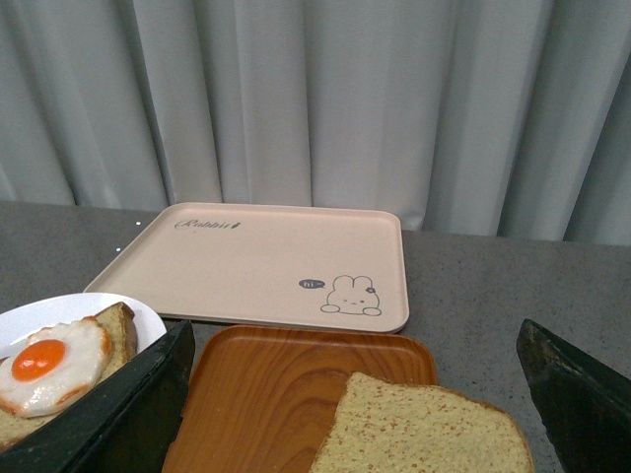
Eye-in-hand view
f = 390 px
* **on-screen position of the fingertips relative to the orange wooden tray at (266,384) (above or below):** above
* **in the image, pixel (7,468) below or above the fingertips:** below
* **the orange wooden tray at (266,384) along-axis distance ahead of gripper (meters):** 0.17
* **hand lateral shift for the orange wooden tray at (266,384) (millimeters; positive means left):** 54
